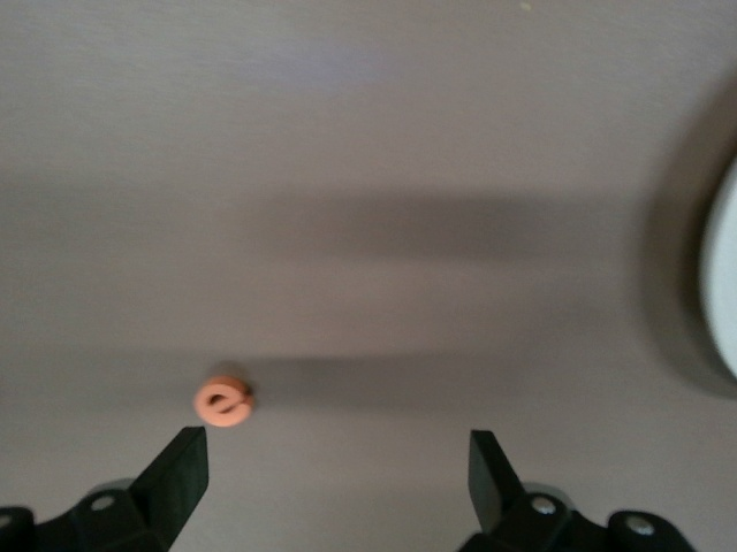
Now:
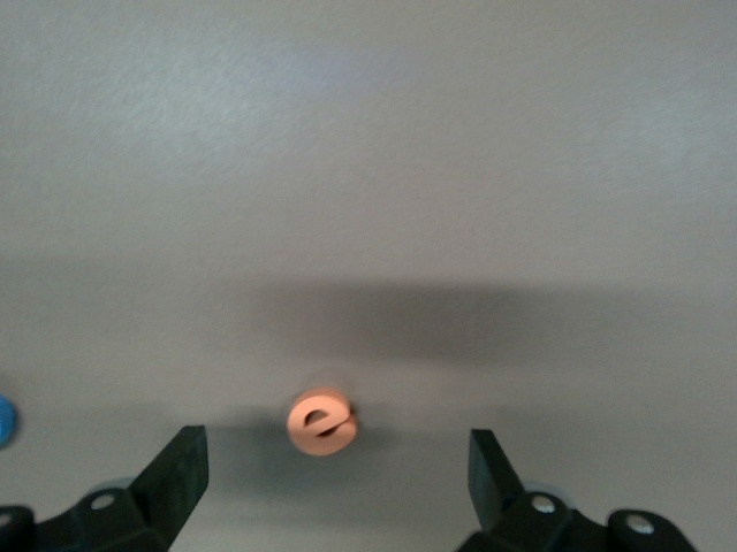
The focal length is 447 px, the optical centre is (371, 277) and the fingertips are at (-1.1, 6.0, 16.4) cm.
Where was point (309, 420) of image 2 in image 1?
[213, 400]
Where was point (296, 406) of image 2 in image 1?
[201, 389]
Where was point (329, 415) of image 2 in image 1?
[228, 398]
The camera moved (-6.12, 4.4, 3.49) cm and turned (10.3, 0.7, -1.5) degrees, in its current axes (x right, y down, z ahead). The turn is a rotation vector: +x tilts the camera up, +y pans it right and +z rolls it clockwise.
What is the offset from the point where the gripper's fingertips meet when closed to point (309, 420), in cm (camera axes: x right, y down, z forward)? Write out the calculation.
Same point in image 1: (213, 400)
Lens distortion: small
Without the rotation = (213, 400) rotated by (-10.3, -0.7, 1.5) degrees = (191, 488)
Disparity in x = 191 - 309 = -118 px
Pixels from centre = 191 - 371 = -180 px
Depth = (focal length * move right - pixels from centre * move ahead) / disparity = (447 * (-6.12) - (-180) * 3.49) / (-118) = (-2735.64 - (-628.2)) / (-118) = -2107.44 / (-118) = 17.9 cm
Right of the camera = (x - centre x) * depth / focal length = (309 - 371) * 17.9 / 447 = -2.5 cm
Down from the camera = (y - centre y) * depth / focal length = (420 - 277) * 17.9 / 447 = 5.7 cm
Offset = (right, down, depth) - fingertips = (-2.5, 5.7, 17.9) - (-1.1, 6.0, 16.4) = (-1.4, -0.3, 1.5) cm
Would the fingertips close on that exact spot? no
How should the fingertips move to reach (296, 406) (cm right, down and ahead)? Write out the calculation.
Same point in image 1: (201, 389)
Lens distortion: small
Without the rotation = (201, 389) rotated by (-10.3, -0.7, 1.5) degrees = (179, 475)
Disparity in x = 179 - 296 = -117 px
Pixels from centre = 179 - 371 = -192 px
Depth = (focal length * move right - pixels from centre * move ahead) / disparity = (447 * (-6.12) - (-192) * 3.49) / (-117) = (-2735.64 - (-670.08)) / (-117) = -2065.56 / (-117) = 17.7 cm
Right of the camera = (x - centre x) * depth / focal length = (296 - 371) * 17.7 / 447 = -3.0 cm
Down from the camera = (y - centre y) * depth / focal length = (406 - 277) * 17.7 / 447 = 5.1 cm
Offset = (right, down, depth) - fingertips = (-3.0, 5.1, 17.7) - (-1.1, 6.0, 16.4) = (-1.9, -0.9, 1.3) cm
Would the fingertips close on that exact spot? maybe
